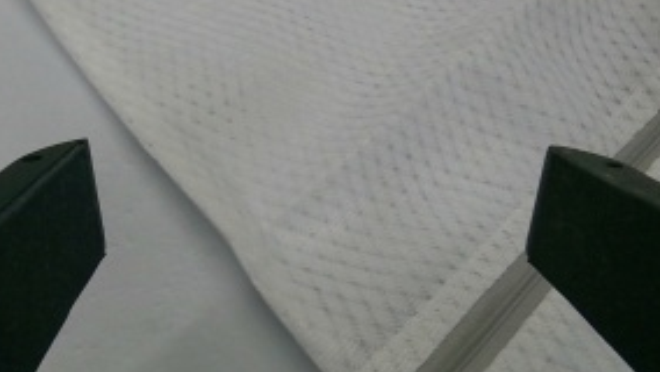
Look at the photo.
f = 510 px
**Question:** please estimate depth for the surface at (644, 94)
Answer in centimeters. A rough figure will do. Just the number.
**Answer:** 21

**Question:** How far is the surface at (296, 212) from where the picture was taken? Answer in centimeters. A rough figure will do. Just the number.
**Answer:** 17

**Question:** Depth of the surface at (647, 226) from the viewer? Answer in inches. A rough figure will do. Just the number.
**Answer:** 3

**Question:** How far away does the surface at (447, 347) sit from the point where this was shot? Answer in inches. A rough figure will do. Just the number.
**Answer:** 6

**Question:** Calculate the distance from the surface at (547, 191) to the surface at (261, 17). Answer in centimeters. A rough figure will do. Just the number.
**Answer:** 15

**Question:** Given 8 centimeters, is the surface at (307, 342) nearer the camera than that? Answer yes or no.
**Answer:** No.

